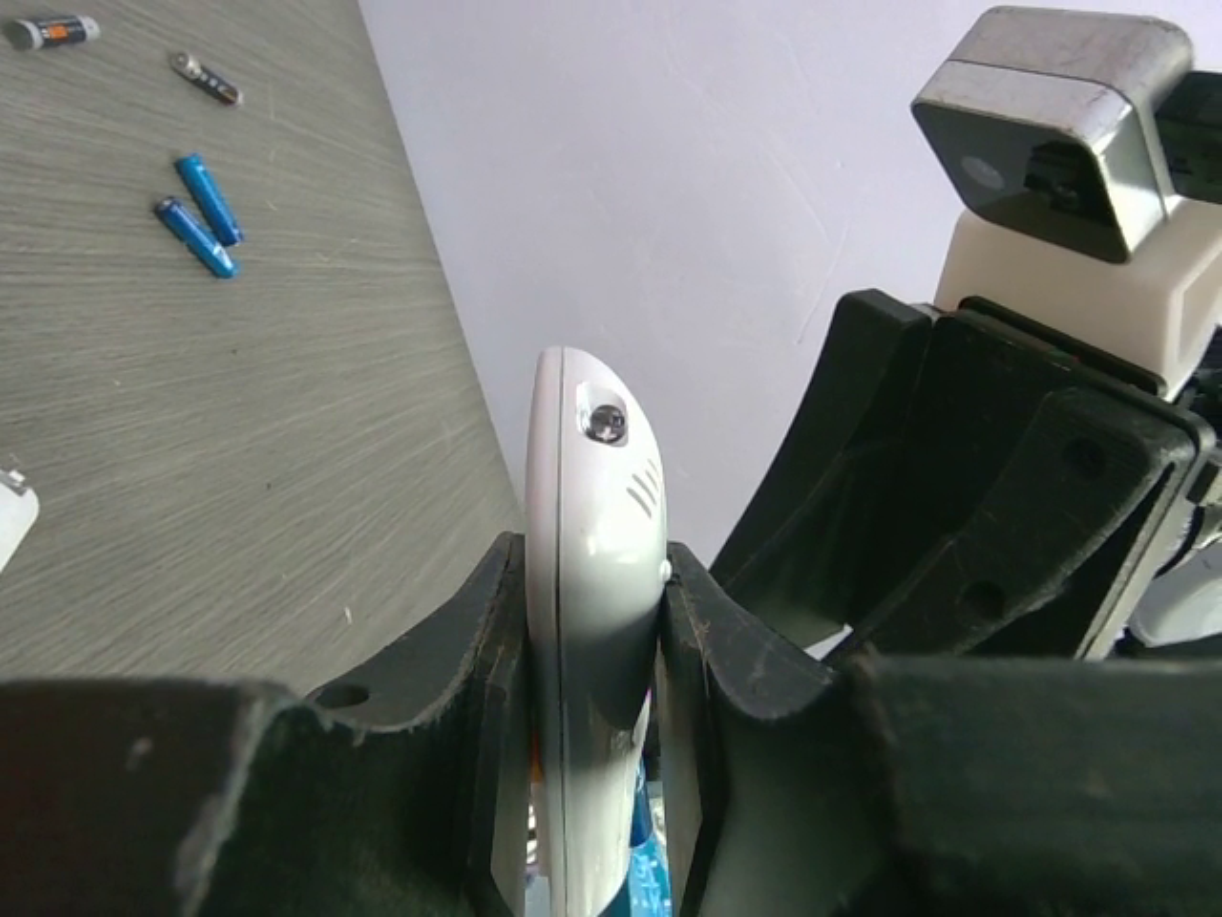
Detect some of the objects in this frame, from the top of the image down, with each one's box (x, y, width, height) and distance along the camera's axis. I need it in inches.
1. black and silver battery: [170, 52, 72, 53], 14.4 in
2. blue battery: [176, 155, 68, 91], 13.6 in
3. blue battery: [155, 197, 84, 82], 12.8 in
4. white plastic object: [525, 348, 145, 569], 3.8 in
5. white plastic object: [0, 470, 40, 101], 8.5 in

